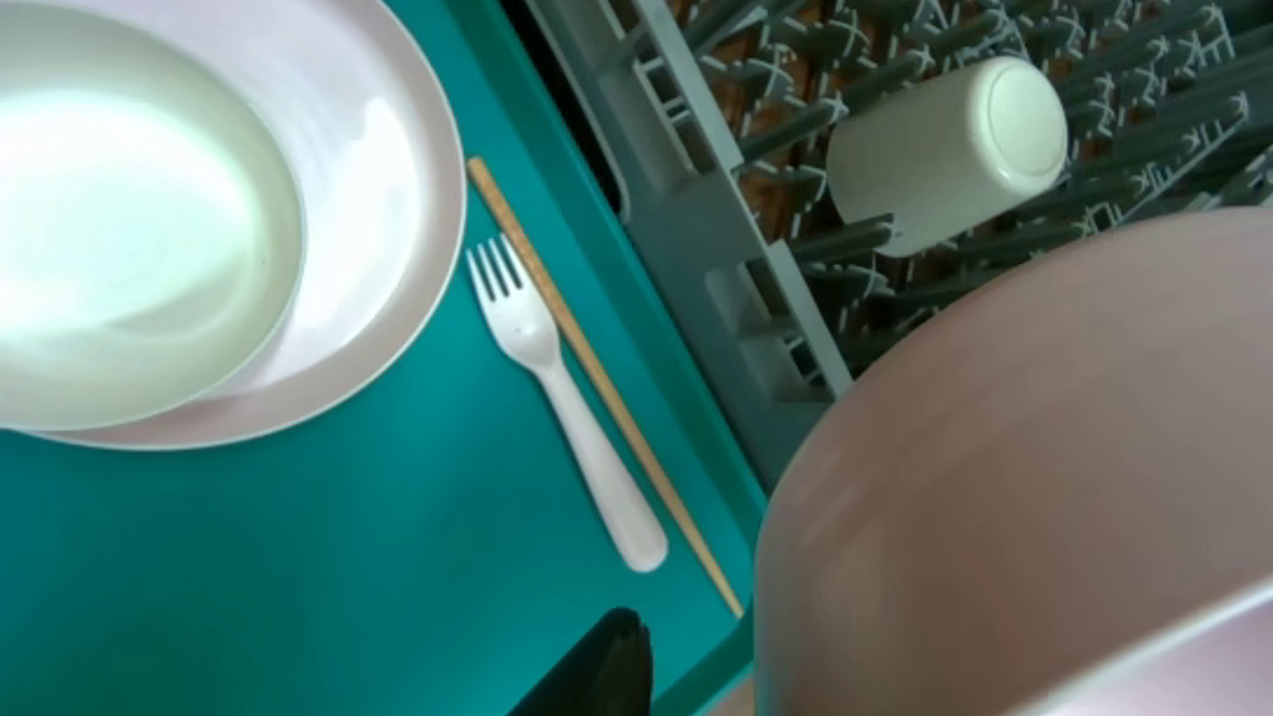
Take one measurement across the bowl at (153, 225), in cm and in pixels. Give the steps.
True span ~ 12.4 cm
Edges: (152, 33), (152, 415)
Span in pixels = 415 - 33 = 382 px
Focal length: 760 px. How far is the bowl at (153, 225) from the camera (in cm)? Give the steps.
Distance from the camera = focal length * true span / span in pixels = 760 * 12.4 / 382 = 24.7 cm
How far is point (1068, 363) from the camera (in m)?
0.08
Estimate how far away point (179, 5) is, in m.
0.26
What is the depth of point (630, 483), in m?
0.34
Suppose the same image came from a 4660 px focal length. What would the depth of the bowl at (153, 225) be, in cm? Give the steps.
Distance from the camera = focal length * true span / span in pixels = 4660 * 12.4 / 382 = 151.3 cm
